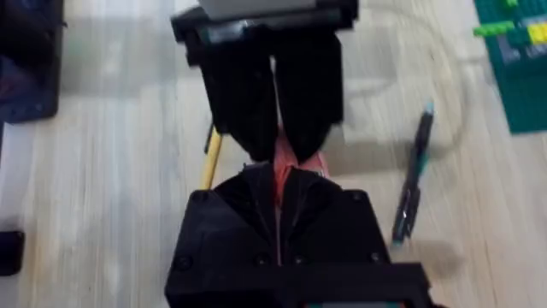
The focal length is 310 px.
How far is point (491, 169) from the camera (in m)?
0.301
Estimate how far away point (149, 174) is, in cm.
34.5
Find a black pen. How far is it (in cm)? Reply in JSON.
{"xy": [408, 202], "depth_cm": 29.7}
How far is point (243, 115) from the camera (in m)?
0.214
